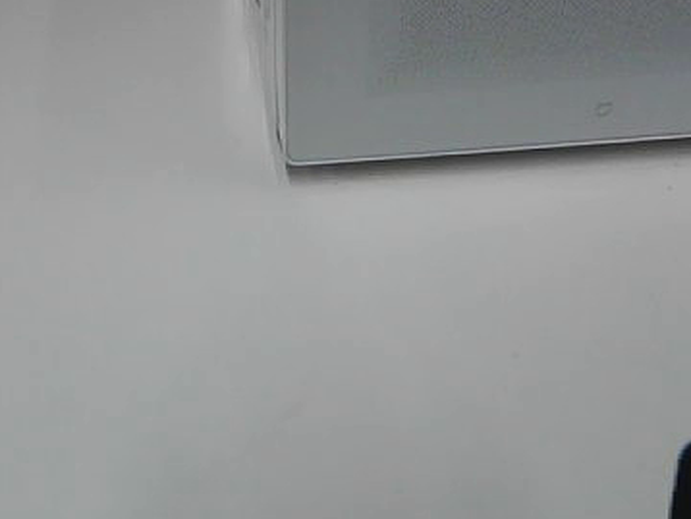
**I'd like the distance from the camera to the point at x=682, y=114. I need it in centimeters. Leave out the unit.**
51.9

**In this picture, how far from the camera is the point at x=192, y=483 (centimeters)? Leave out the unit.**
40.1

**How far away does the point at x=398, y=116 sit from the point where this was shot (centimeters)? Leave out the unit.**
49.5

